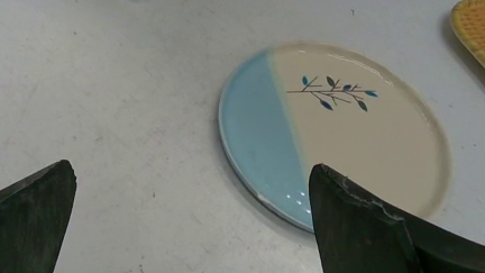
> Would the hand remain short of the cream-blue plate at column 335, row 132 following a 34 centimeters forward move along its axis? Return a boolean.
False
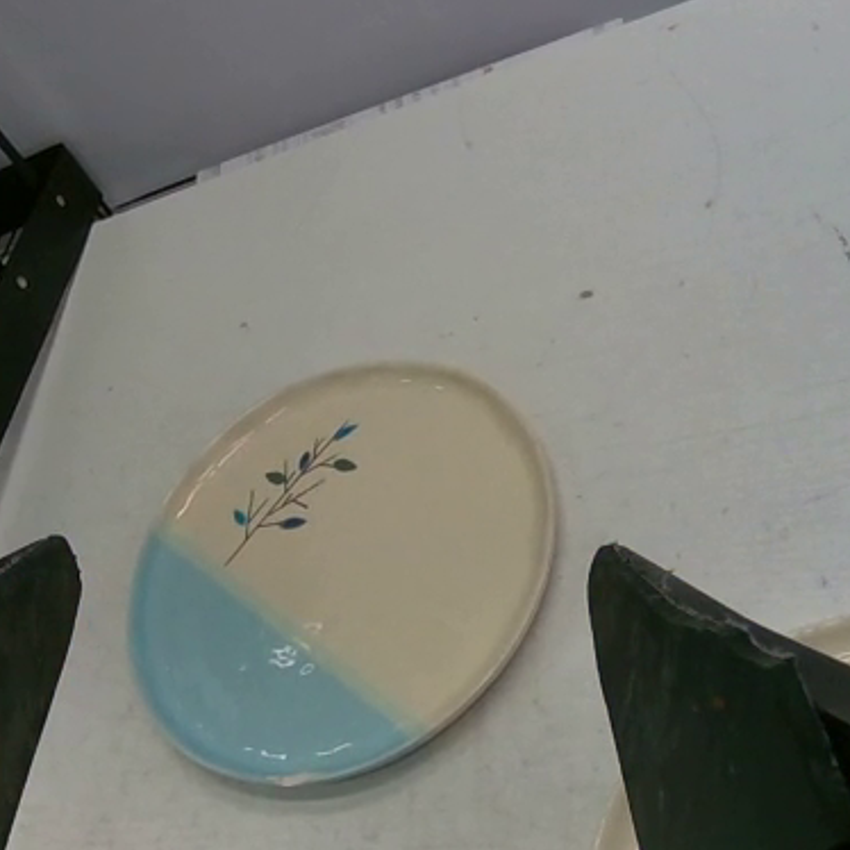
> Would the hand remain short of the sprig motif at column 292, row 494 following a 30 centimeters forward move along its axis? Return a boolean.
False
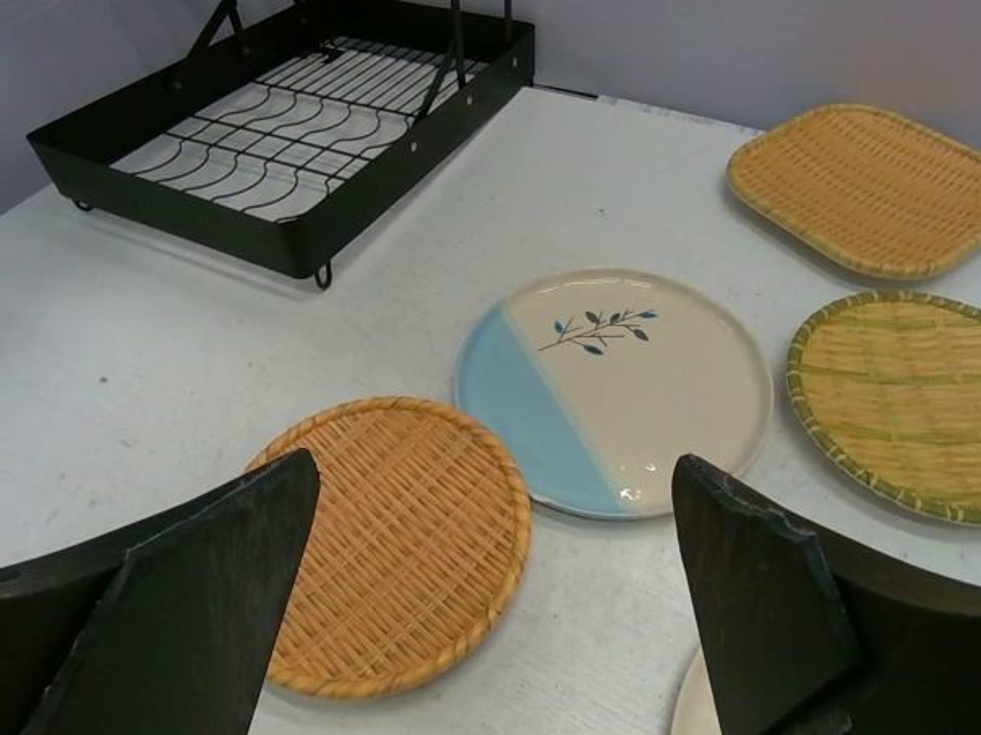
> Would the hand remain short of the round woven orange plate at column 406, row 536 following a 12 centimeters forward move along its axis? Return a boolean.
False
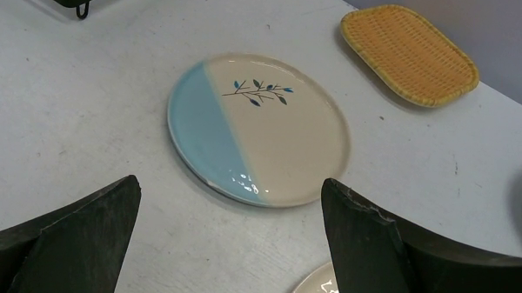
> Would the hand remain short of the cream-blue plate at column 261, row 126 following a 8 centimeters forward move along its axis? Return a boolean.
True
